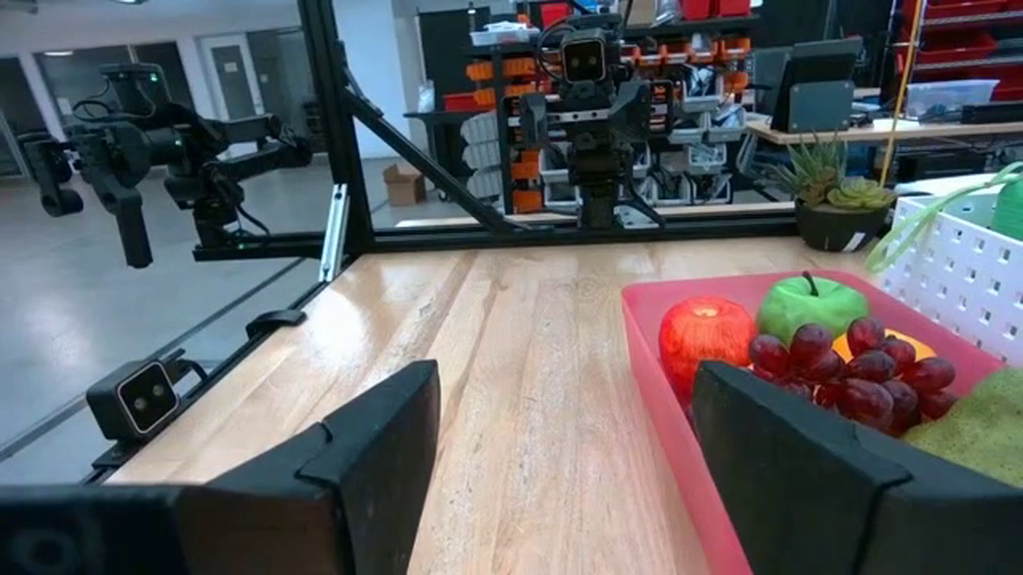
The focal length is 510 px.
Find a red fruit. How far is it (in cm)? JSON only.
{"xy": [929, 374], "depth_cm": 29.0}
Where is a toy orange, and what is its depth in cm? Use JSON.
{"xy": [839, 345], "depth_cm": 32.7}
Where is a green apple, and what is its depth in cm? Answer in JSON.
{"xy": [804, 301], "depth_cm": 36.8}
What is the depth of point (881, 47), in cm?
348.0
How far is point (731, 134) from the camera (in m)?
2.069
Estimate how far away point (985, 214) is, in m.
0.366
